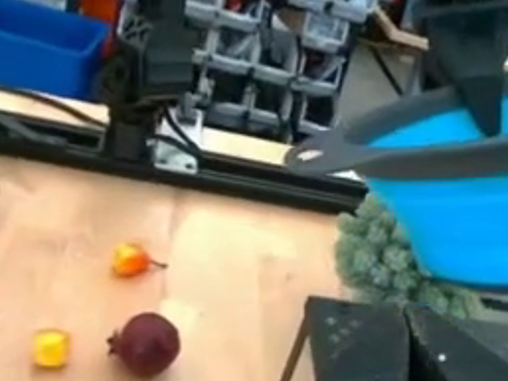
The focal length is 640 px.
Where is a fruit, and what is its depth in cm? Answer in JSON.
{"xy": [143, 344], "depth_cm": 48.6}
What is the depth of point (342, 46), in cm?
240.1
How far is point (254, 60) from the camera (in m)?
2.390
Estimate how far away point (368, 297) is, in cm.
56.6
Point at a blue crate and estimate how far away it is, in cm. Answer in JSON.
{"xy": [6, 40], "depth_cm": 204.9}
